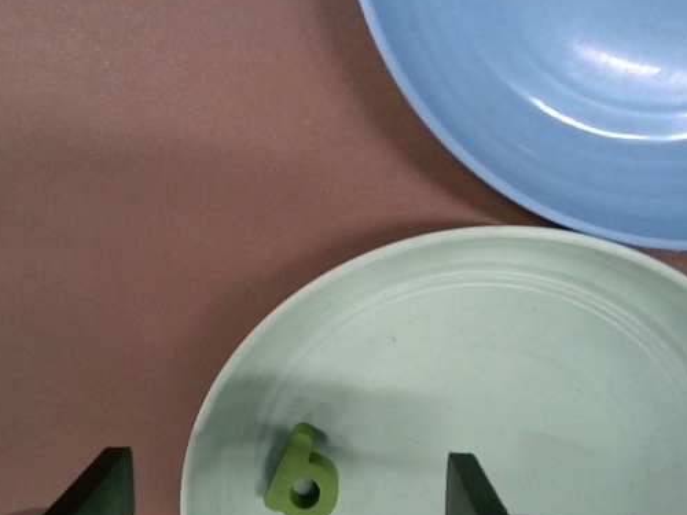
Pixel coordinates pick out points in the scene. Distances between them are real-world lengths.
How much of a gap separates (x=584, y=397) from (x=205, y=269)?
13.7cm

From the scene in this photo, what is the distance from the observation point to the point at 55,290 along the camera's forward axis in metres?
0.187

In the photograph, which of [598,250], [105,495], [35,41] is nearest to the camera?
[105,495]

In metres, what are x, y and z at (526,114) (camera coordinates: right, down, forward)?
(0.056, -0.043, 0.165)

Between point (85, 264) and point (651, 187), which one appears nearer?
point (651, 187)

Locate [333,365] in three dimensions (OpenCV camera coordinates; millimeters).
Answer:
(-4, 37, 182)

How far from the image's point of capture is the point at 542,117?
166 mm

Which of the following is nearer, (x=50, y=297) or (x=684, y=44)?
(x=684, y=44)

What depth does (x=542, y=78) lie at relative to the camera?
0.165 metres

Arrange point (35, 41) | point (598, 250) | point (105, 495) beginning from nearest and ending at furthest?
point (105, 495) → point (598, 250) → point (35, 41)

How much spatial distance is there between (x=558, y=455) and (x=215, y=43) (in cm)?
18.1

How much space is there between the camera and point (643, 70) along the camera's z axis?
0.164 m

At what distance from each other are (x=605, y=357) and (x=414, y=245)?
80 mm

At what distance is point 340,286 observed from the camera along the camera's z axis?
15.9 centimetres

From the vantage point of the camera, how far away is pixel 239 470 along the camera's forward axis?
18.4 centimetres

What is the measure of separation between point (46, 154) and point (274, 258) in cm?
8.6

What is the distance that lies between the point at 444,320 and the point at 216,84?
0.354 ft

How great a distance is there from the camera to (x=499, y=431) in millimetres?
185

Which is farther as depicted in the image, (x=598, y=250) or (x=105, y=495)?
(x=598, y=250)

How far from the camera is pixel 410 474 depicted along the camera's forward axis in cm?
18.9

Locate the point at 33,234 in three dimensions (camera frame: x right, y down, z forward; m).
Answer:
(-0.110, -0.008, 0.184)

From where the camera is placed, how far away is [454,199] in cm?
17.6

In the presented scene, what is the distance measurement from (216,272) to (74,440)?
88 mm
